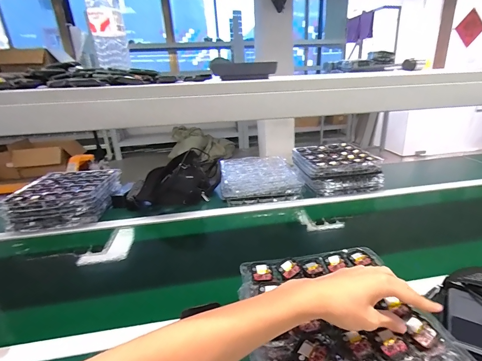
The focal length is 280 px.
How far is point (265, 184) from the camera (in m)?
1.087
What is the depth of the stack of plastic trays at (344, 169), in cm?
111.3
